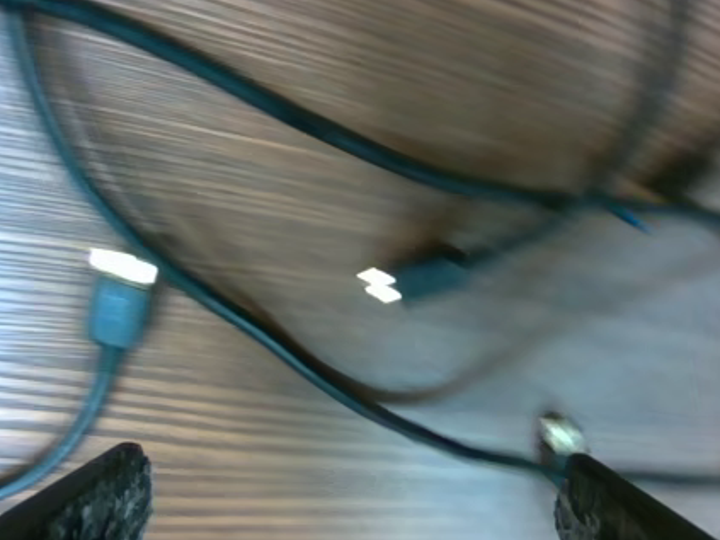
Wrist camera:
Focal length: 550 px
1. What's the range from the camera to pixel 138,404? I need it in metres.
0.163 m
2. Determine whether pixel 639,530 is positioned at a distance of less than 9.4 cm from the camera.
Yes
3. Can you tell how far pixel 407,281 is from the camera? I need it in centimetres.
16.9 cm
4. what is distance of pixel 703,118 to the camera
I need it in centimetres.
17.3 cm
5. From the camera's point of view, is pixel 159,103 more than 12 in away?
No
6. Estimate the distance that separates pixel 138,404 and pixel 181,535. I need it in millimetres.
58 mm
